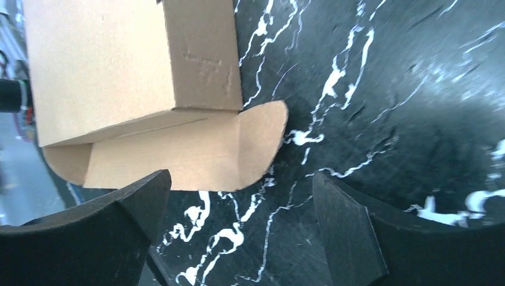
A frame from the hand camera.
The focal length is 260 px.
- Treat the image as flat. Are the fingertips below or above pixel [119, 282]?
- In the image, the fingertips are above pixel [119, 282].
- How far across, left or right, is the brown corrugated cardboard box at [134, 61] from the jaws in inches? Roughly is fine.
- The TCP must translate sideways to align with the brown corrugated cardboard box at [134, 61], by 3 in to the left.
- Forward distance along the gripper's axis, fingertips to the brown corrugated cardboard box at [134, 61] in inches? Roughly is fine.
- The fingertips would draw level with the brown corrugated cardboard box at [134, 61] after a forward move of 3 in.
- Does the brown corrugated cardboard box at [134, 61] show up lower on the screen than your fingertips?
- No.
